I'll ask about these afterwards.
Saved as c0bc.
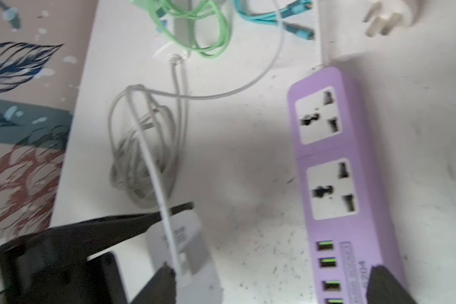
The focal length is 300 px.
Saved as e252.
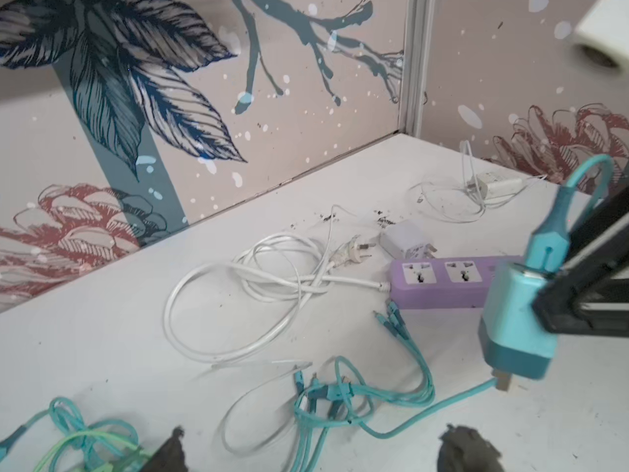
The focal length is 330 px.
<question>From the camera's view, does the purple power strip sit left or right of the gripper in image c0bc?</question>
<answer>right</answer>
